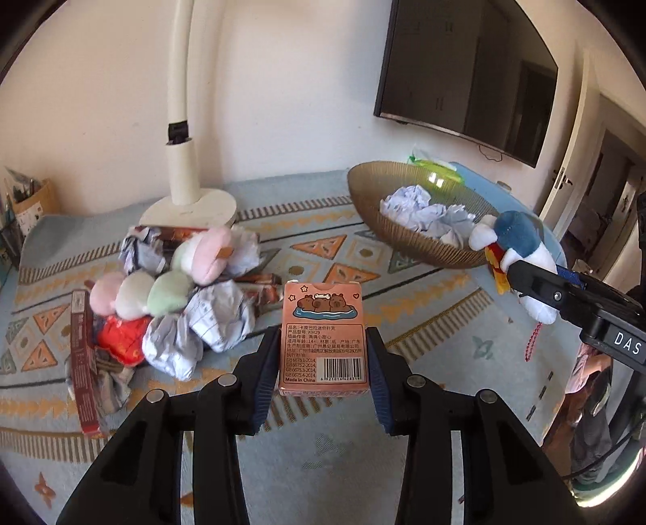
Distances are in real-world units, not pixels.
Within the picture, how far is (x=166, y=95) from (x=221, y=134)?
0.13 m

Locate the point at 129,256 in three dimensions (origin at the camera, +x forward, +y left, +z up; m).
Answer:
(0.199, 0.195, 0.014)

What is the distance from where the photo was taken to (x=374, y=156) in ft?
1.75

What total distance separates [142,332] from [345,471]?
20.4cm

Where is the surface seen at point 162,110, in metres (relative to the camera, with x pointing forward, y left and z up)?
(0.279, 0.257, 0.258)

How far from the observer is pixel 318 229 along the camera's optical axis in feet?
1.17

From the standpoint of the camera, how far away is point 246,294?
0.757 ft

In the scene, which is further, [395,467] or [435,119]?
[435,119]

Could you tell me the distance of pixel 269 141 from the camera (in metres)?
0.41

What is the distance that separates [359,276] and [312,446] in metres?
0.20

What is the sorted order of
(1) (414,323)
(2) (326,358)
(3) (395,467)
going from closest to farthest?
(2) (326,358)
(3) (395,467)
(1) (414,323)

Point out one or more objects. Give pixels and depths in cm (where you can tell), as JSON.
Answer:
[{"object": "pink card box", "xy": [323, 335], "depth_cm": 11.3}, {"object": "white desk lamp", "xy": [190, 206], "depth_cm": 33.9}, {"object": "red box", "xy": [83, 360]}, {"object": "brown glass bowl", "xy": [372, 202]}]

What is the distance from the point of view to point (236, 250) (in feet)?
0.75

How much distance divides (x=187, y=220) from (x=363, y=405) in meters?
0.32

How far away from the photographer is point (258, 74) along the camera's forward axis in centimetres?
31.3

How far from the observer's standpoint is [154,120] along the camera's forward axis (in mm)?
283

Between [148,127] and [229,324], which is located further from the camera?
[148,127]

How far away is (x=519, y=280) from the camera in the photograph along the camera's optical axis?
4.89 inches
